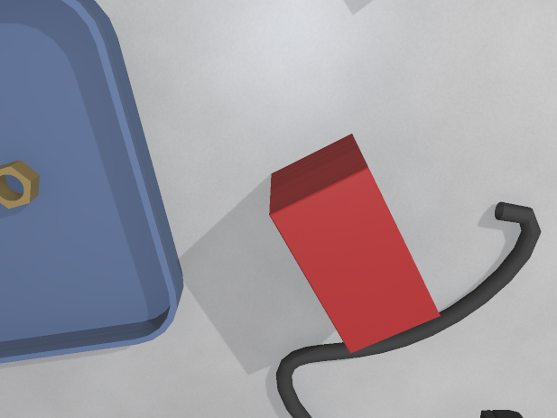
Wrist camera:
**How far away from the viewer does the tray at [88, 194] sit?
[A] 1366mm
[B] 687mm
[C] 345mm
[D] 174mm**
D

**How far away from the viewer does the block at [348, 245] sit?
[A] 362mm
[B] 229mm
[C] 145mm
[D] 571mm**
C

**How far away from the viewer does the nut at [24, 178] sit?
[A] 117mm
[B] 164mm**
B

